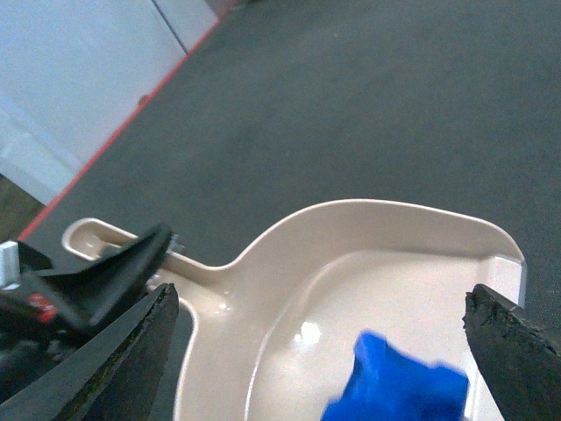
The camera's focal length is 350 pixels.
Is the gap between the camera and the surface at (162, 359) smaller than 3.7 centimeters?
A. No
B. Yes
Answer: A
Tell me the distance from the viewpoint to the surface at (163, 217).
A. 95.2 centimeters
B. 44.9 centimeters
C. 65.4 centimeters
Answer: C
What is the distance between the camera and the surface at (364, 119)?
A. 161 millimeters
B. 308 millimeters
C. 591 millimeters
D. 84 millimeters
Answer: C
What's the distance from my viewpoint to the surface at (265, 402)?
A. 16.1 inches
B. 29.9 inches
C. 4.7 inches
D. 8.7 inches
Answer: D
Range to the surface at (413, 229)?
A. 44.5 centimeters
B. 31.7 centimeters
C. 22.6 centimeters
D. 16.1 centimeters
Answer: C
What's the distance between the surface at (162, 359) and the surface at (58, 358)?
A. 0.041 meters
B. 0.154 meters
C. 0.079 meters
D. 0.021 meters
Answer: B
